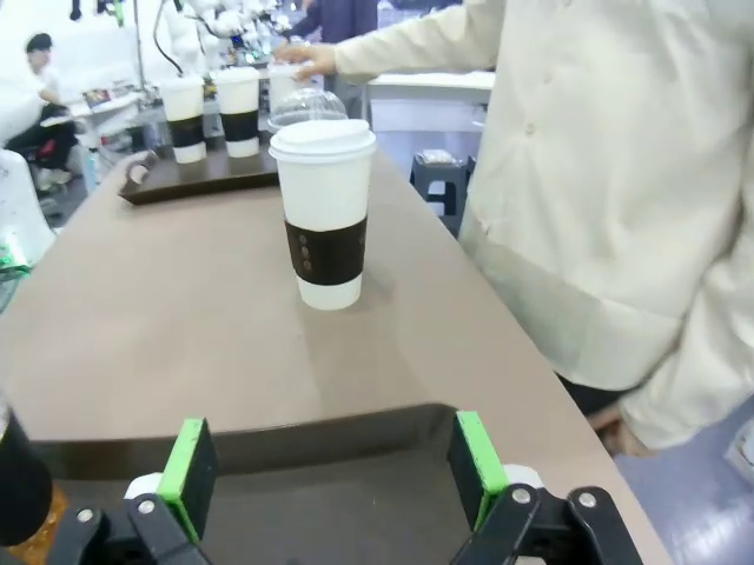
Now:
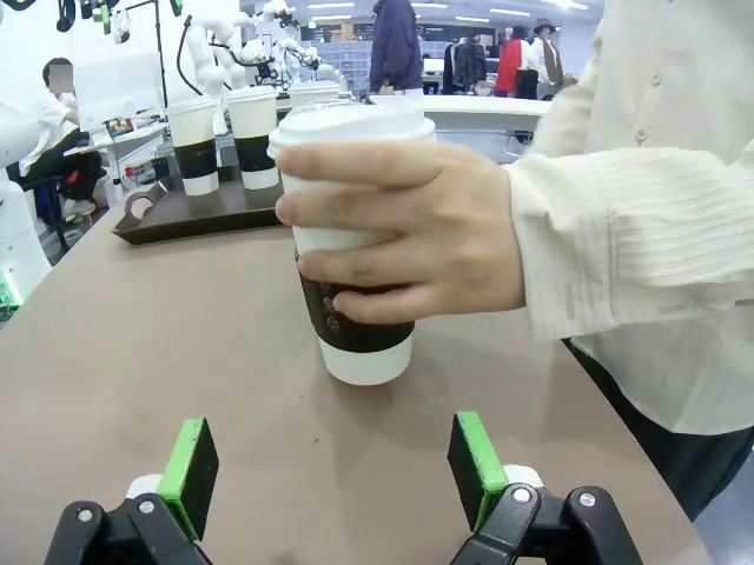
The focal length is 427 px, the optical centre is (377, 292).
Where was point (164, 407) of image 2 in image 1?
[181, 322]
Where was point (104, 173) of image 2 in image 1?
[75, 142]
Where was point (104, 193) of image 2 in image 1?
[79, 162]
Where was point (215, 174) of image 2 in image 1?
[202, 144]
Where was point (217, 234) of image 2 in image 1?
[207, 196]
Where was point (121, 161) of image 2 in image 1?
[97, 131]
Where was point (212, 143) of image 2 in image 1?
[201, 117]
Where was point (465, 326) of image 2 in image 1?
[406, 264]
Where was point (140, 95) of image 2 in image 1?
[117, 67]
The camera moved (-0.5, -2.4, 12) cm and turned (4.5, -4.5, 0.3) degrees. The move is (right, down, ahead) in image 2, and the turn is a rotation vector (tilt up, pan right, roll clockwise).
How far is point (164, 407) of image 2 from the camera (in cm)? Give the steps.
Match in image 1: (181, 322)
Lens distortion: too large to triangulate
Estimated depth ≈ 28.1 cm
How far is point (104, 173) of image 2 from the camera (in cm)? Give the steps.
Match in image 1: (75, 142)
Lens distortion: too large to triangulate
Estimated depth ≈ 296.9 cm
